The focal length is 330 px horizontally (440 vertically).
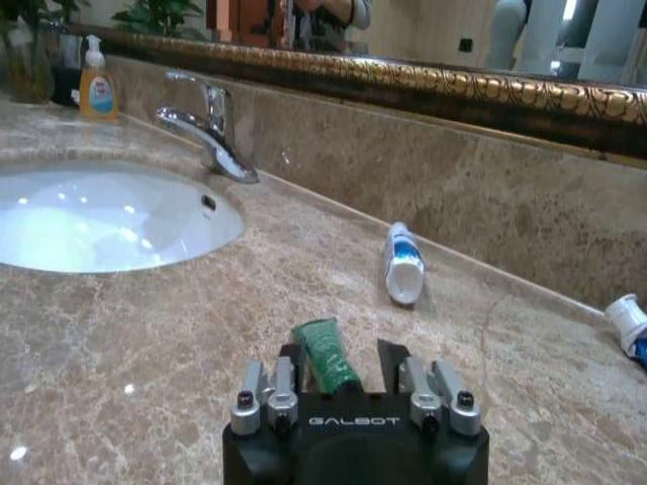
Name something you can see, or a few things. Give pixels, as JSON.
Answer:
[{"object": "green-and-black tube", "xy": [326, 354]}]

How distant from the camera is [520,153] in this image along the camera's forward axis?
1.289 feet

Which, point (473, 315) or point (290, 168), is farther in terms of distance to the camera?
point (290, 168)

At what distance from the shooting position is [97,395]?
0.197 metres

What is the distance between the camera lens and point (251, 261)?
35.8 centimetres

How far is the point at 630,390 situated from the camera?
0.875 ft

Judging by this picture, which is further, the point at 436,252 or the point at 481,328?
the point at 436,252

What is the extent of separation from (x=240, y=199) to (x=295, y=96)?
17.5cm

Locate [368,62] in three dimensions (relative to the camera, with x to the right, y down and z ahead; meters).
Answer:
(0.063, -0.208, 0.483)

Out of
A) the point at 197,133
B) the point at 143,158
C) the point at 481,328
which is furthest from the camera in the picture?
the point at 143,158

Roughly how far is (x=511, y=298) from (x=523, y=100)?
171mm

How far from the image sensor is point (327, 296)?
1.056 ft

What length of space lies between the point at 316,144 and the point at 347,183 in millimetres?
78

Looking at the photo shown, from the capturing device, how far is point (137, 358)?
0.225 m

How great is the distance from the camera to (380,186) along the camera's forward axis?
1.674ft

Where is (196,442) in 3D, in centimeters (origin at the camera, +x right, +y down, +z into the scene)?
(-7.1, 8.0, 18.1)

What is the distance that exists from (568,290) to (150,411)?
43.5 centimetres

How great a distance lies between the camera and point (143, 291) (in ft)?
0.947
